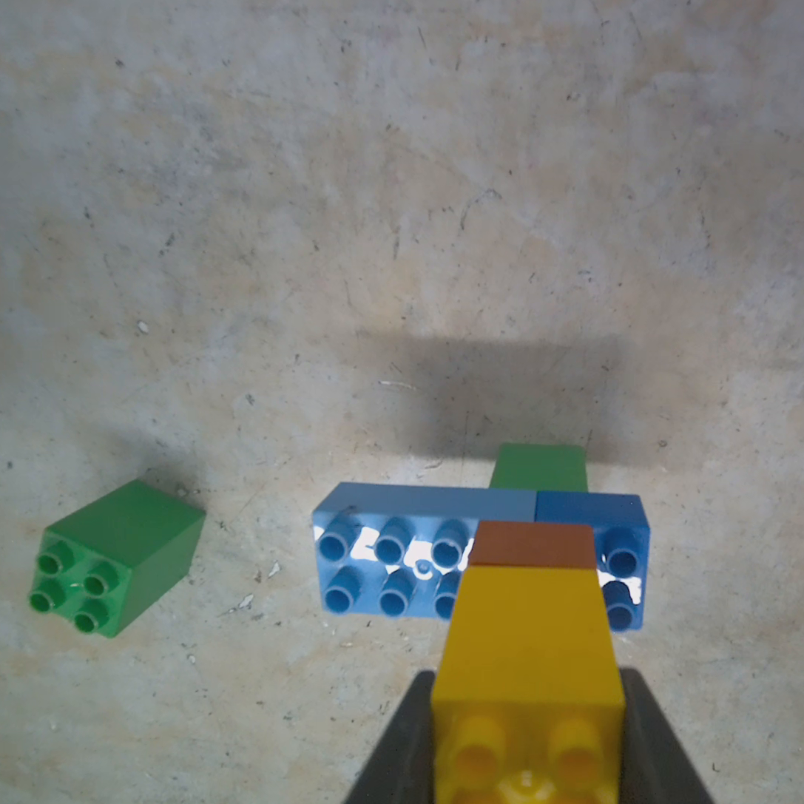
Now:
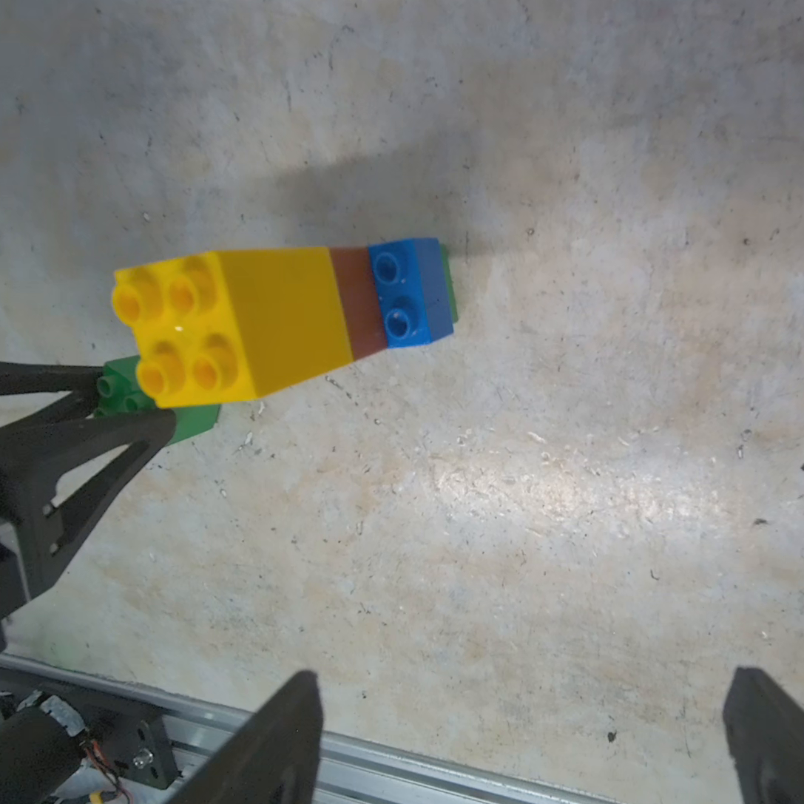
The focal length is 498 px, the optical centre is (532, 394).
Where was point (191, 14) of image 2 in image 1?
[273, 112]
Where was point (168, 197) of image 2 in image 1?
[184, 310]
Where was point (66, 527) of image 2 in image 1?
moved
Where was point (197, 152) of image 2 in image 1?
[244, 270]
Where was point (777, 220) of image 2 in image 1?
out of view
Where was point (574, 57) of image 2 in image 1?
[747, 294]
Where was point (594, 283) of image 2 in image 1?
[718, 503]
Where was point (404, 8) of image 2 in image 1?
[569, 194]
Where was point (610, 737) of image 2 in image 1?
out of view
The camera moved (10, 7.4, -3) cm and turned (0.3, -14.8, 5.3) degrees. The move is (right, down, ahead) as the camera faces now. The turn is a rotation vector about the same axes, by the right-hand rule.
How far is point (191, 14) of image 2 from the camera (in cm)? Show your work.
Match in image 1: (273, 112)
Lens distortion: small, but non-square pixels can throw off triangulation
Estimated depth ≈ 22.0 cm
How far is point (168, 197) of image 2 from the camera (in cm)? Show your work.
Match in image 1: (184, 310)
Lens distortion: small, but non-square pixels can throw off triangulation
Estimated depth ≈ 25.0 cm
